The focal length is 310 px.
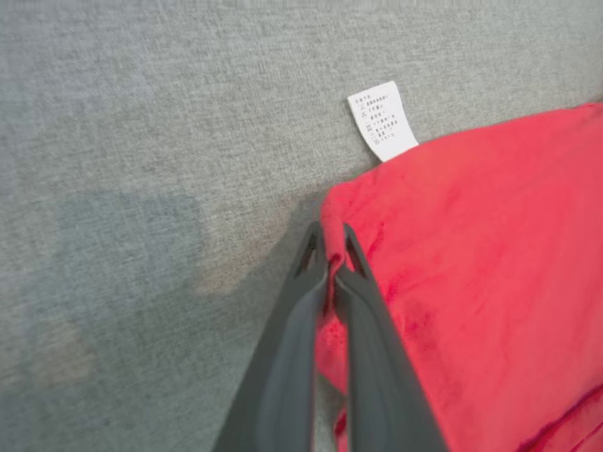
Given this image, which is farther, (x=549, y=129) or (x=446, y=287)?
(x=549, y=129)

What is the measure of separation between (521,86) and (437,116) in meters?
0.071

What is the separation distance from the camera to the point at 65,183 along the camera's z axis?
0.291 ft

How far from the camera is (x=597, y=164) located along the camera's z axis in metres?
0.173

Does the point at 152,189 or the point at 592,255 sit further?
the point at 592,255

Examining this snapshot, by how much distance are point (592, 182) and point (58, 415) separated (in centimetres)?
27.3

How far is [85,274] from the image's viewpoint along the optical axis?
91mm

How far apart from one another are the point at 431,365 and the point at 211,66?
0.148 m

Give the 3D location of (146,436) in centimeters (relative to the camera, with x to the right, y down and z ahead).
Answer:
(-4.9, 6.6, 9.8)

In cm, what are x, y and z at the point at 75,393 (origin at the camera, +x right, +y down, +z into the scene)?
(-6.6, 4.9, 9.1)

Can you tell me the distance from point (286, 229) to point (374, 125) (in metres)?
0.058

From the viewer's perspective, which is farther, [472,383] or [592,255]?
[592,255]

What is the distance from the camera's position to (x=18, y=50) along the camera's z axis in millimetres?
84

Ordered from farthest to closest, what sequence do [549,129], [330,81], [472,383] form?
[549,129]
[472,383]
[330,81]

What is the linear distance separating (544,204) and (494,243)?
45mm

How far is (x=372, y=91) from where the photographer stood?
0.125 metres

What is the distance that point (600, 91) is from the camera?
0.198m

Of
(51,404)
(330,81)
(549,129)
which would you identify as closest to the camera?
(51,404)

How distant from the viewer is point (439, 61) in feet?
0.455

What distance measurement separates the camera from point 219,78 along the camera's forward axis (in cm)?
10.3

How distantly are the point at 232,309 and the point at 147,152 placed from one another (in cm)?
5.8

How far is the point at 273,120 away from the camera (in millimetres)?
110

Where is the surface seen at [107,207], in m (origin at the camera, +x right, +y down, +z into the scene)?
(-0.058, -0.006, 0.092)
